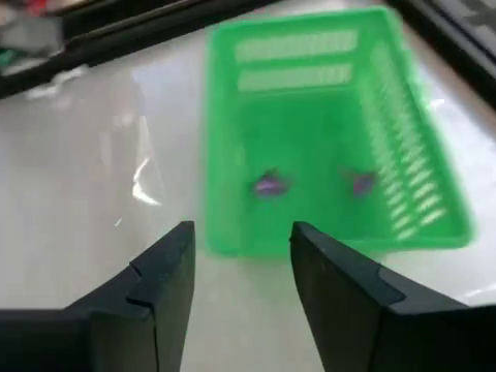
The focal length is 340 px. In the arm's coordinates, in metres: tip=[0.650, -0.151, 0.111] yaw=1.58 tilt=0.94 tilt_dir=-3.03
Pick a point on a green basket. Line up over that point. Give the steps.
Green basket: pixel (324, 134)
Going straight down, the gripper lands at: (262, 305)
Gap right in the image ≈ 0.051 m
Gap up in the image ≈ 0.110 m
Image right, in the arm's axes = (cos(yaw), sin(yaw)) = (cos(1.58), sin(1.58)) = (-0.009, 1.000)
Image up, in the arm's axes = (-sin(yaw), cos(yaw)) = (-1.000, -0.009)
Move = gap right * image right + gap up * image up = 0.051 * (-0.009, 1.000) + 0.110 * (-1.000, -0.009) = (-0.110, 0.050) m
Goal = tip + move = (0.650, -0.151) + (-0.110, 0.050) = (0.540, -0.101) m
Distance to move = sqrt((-0.110)^2 + 0.050^2) = 0.121 m
Lined up before moving (within 0.02 m)? 0.121 >= 0.02, so no
